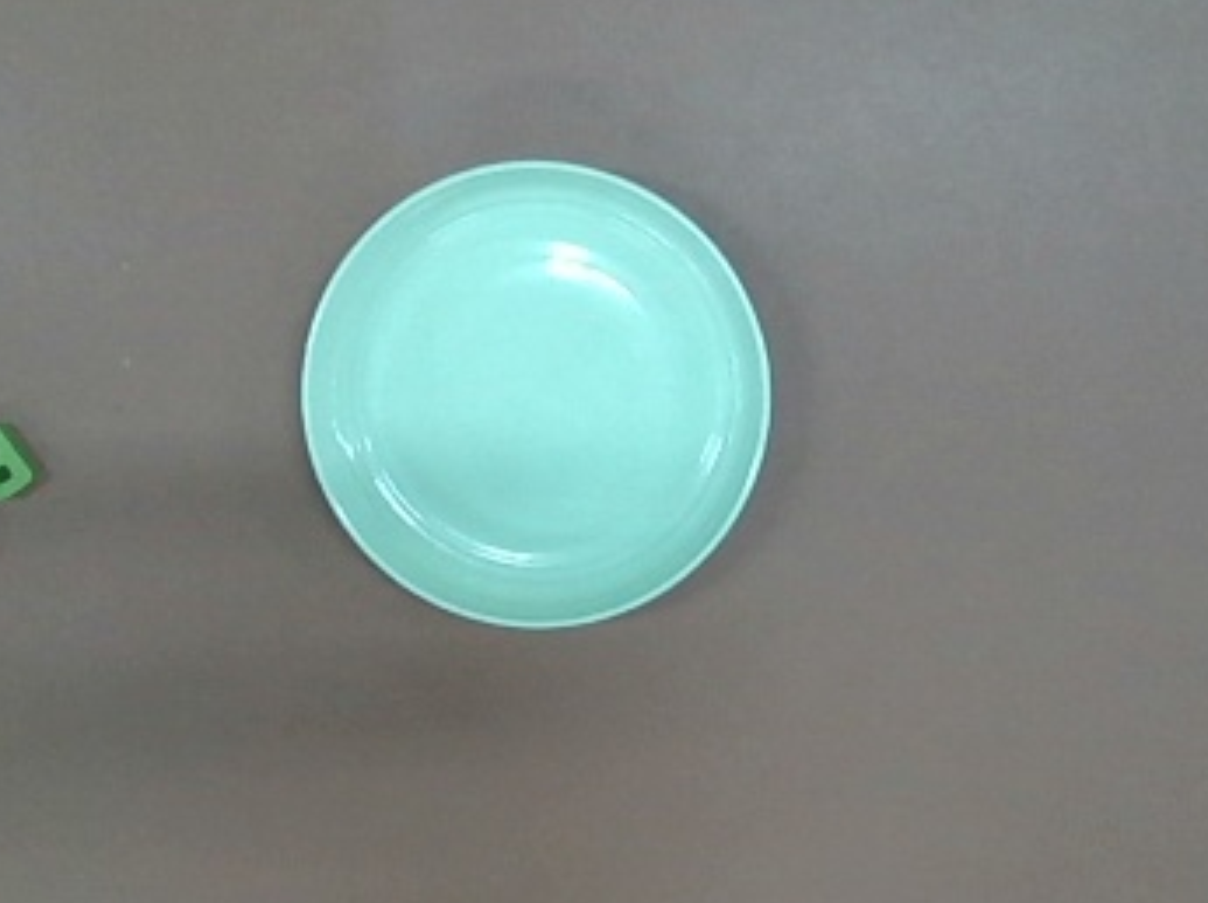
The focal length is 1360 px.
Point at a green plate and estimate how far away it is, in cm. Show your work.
Location: (537, 393)
Edges: (302, 395), (772, 395)
Span in the image = 772 - 302 = 470 px
True span ~ 19.8 cm
Depth = focal length * true span / span in the image = 1360 * 19.8 / 470 = 57.3 cm
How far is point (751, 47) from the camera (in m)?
0.57
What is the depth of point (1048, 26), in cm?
56.4
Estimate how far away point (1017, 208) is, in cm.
57.8
